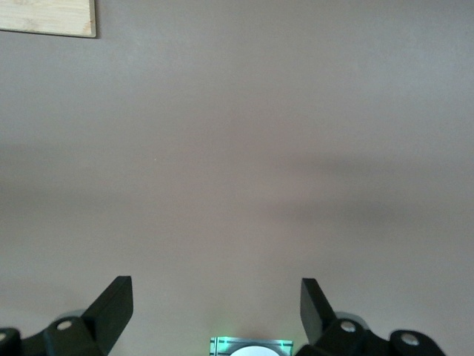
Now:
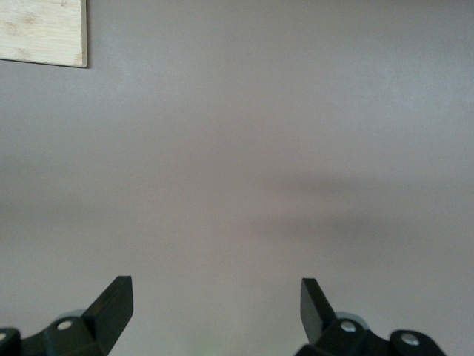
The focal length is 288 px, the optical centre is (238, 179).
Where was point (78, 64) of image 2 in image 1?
[87, 33]
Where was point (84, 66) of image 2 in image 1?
[93, 36]
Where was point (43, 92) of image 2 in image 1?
[53, 64]
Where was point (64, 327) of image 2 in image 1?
on the gripper
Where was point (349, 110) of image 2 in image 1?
[370, 76]
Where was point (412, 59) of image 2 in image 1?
[441, 18]
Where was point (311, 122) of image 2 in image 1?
[329, 91]
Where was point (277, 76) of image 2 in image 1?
[293, 42]
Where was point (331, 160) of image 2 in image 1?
[350, 131]
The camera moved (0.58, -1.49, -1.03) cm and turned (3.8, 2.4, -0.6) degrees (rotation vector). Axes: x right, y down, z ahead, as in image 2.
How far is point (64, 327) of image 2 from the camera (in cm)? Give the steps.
In image 1: it moves with the camera, so can't triangulate
Estimated depth ≈ 11.0 cm
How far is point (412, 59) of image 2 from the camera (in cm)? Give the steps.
In image 1: (441, 18)
Lens distortion: small
Without the rotation = (441, 18) rotated by (-3.8, -2.4, 0.6) degrees = (419, 48)
Shift in y = 48 − 59 = -11 px
Pixels from centre = 48 − 179 = -131 px
Depth = (focal length × move down − pixels from centre × move ahead) ÷ shift = (288 × (-1.49) − (-131) × (-1.03)) ÷ (-11) = (-429.12 − 134.93) ÷ (-11) = -564.05 ÷ (-11) = 51.3 cm
